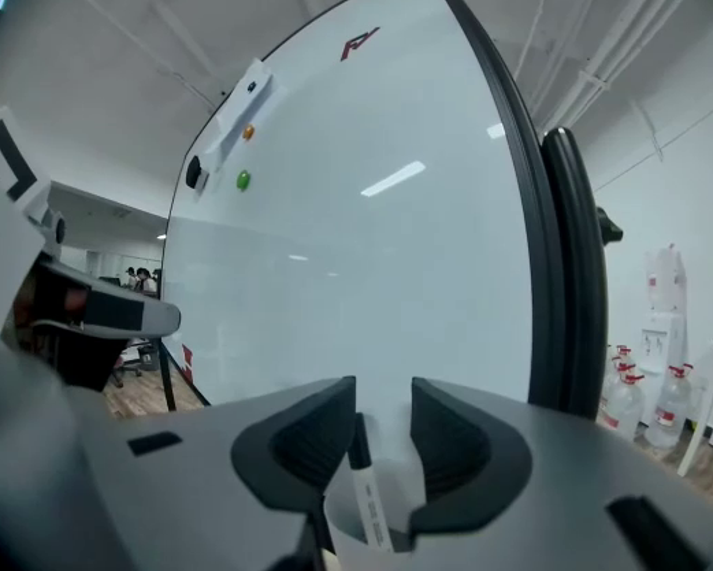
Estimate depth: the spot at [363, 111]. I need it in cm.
16.7 cm
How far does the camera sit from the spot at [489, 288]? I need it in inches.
4.1 in
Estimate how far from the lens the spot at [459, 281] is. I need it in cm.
11.6 cm
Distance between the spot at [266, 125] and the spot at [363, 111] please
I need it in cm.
21.8 cm
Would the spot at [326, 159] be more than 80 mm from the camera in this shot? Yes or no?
yes
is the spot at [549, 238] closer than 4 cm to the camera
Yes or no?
no
